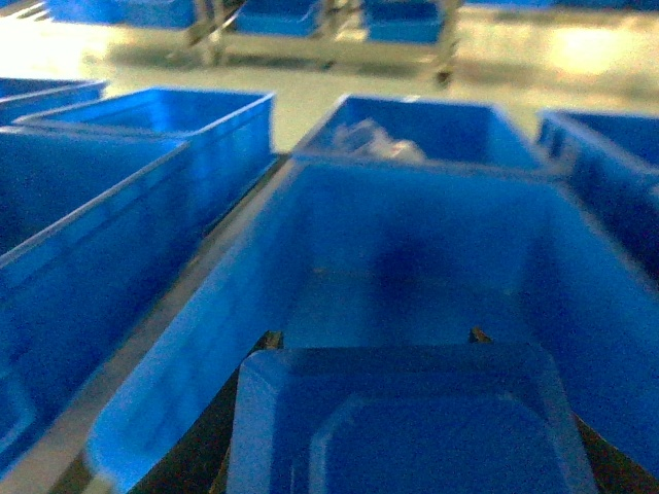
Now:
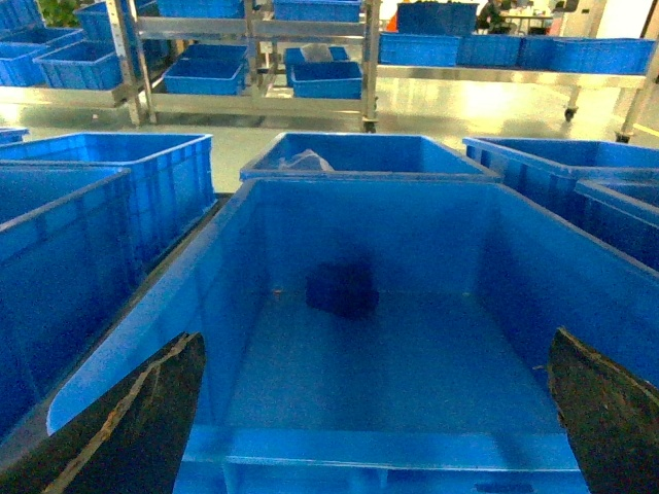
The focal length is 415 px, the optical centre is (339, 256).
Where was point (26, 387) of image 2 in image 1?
[96, 347]
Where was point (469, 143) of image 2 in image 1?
[545, 116]
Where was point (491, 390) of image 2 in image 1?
hidden
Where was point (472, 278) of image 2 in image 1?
[515, 277]
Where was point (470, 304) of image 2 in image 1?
[509, 303]
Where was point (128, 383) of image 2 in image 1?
on the gripper
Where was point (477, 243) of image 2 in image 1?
[525, 243]
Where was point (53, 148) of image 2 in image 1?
[128, 104]
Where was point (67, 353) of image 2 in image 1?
[130, 316]
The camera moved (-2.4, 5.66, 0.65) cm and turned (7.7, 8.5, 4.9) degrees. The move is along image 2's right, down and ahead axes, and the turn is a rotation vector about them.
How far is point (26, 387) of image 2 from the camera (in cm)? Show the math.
Same point in image 1: (96, 347)
Lens distortion: small
Without the rotation = (96, 347) rotated by (-7.7, -8.5, -4.9) degrees = (3, 448)
Disparity in y = 448 − 387 = 61 px
Pixels from centre = 448 − 256 = 192 px
Depth = (focal length × move down − pixels from centre × move ahead) ÷ disparity = (415 × 5.66 − 192 × 0.65) ÷ 61 = (2348.9 − 124.8) ÷ 61 = 2224.1 ÷ 61 = 36.5 cm
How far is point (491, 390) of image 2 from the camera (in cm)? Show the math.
Same point in image 1: hidden, so can't triangulate
Estimated depth ≈ 41.1 cm
